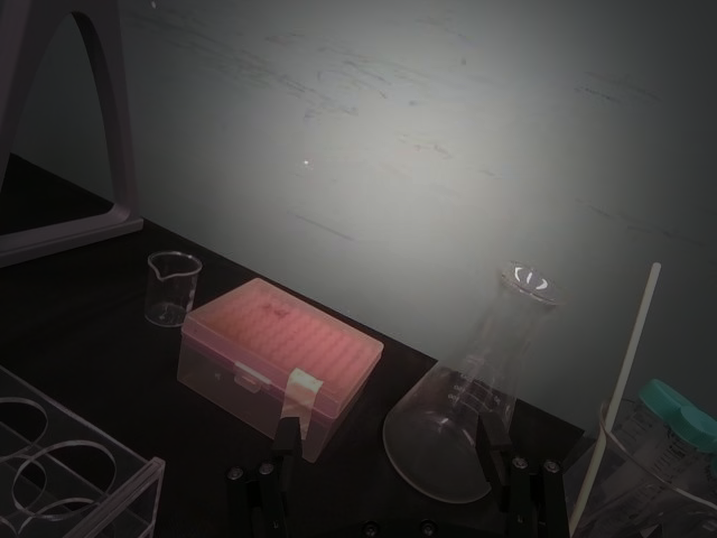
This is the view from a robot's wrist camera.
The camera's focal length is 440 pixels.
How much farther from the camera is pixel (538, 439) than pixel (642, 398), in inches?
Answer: About 4.1 in.
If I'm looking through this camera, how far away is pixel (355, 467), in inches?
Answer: Roughly 11.3 in from the viewpoint.
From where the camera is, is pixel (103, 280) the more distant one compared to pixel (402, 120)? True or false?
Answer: False.
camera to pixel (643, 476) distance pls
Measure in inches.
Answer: Looks like 9.5 in.
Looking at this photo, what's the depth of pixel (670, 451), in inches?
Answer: Looks like 9.7 in.
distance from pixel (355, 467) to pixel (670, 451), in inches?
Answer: I'd say 7.2 in.
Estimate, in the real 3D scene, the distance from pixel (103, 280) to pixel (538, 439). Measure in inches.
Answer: The distance is about 15.4 in.
